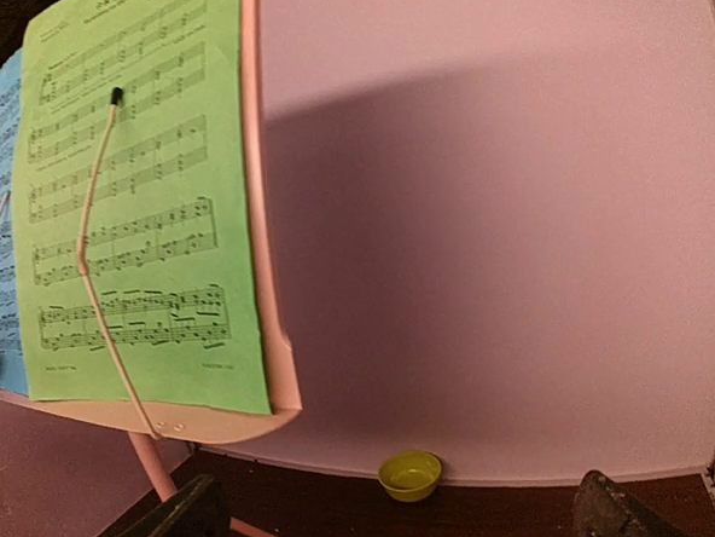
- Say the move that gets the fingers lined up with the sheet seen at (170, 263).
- left by 11.7 centimeters; up by 2.0 centimeters
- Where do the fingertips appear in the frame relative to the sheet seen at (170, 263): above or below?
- below
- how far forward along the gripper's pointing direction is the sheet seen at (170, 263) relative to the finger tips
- 11.7 centimeters
